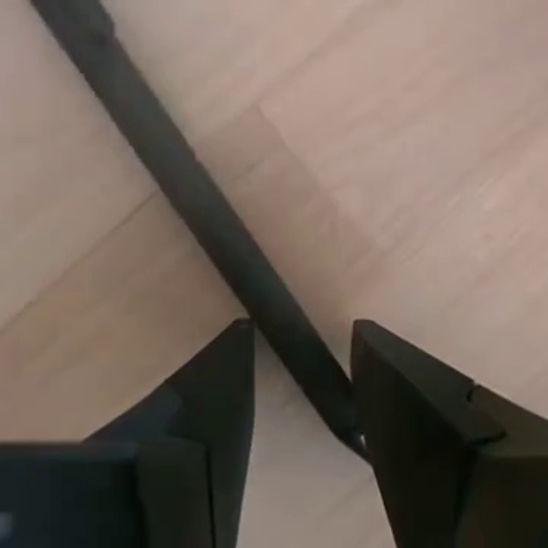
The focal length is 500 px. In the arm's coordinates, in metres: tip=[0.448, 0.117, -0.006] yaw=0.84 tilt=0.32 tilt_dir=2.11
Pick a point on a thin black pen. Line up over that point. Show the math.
Thin black pen: at (187, 192)
Where the gripper would land: (301, 354)
Offset right in the image ≈ -0.024 m
Offset up in the image ≈ 0.035 m
Image right, in the arm's axes = (cos(yaw), sin(yaw)) = (cos(0.84), sin(0.84)) = (0.667, 0.745)
Image up, in the arm's axes = (-sin(yaw), cos(yaw)) = (-0.745, 0.667)
Move = offset right × image right + offset up × image up = -0.024 × (0.667, 0.745) + 0.035 × (-0.745, 0.667) = (-0.042, 0.005) m
Target = tip + move = (0.448, 0.117) + (-0.042, 0.005) = (0.406, 0.122) m
Distance to move = √((-0.042)² + 0.005²) = 0.042 m
Lined up to begin with (within 0.02 m)? 0.042 ≥ 0.02, so no
